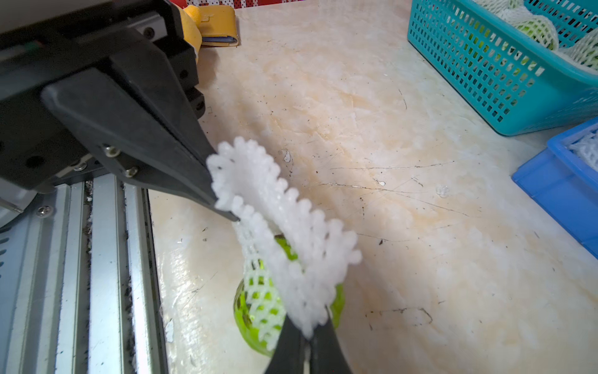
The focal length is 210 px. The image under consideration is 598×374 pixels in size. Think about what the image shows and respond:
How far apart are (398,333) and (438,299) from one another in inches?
1.95

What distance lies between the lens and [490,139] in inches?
11.92

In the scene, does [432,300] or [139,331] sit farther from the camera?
[432,300]

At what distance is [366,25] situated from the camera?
469 mm

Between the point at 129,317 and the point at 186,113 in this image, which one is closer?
the point at 186,113

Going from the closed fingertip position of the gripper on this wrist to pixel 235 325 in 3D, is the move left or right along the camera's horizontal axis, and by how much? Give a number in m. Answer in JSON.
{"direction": "left", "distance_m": 0.054}

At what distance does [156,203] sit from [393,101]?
349mm

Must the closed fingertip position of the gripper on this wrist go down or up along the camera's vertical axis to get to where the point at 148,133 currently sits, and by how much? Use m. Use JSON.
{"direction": "up", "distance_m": 0.070}

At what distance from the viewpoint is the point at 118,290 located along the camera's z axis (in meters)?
0.177

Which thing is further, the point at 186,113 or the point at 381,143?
the point at 381,143

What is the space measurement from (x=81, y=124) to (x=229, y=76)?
0.295m

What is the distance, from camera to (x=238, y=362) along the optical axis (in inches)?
6.26

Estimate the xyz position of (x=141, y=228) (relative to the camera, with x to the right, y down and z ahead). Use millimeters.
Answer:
(-158, 41, 206)

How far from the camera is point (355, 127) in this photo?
11.73 inches

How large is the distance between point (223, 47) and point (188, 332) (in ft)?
1.345

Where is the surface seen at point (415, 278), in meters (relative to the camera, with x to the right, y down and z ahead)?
(0.108, 0.084, 0.198)

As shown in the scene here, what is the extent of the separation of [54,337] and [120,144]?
18.0 centimetres

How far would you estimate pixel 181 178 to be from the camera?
0.099 meters

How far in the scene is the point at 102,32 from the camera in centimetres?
9.0

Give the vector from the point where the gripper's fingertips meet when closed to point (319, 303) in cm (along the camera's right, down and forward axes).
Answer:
(0.6, -1.3, -2.5)

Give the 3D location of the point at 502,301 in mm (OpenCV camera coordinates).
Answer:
(186, 101, 192)

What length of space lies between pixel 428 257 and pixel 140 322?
261 mm

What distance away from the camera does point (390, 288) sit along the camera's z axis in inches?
7.55

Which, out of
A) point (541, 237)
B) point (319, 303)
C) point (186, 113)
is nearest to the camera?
point (319, 303)

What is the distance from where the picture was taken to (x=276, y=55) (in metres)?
0.381

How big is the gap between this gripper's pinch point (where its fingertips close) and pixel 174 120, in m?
0.097

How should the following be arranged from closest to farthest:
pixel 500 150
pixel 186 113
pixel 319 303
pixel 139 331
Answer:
pixel 319 303, pixel 186 113, pixel 139 331, pixel 500 150
